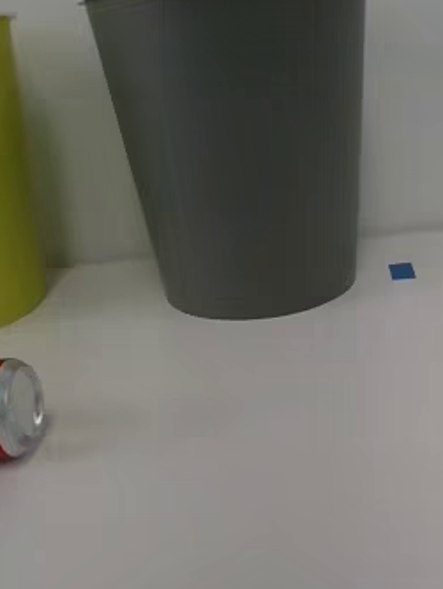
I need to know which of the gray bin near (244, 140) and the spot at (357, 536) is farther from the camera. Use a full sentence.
Between the gray bin near (244, 140) and the spot at (357, 536), the more distant from the lens is the gray bin near (244, 140).

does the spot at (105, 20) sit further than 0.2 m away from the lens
yep

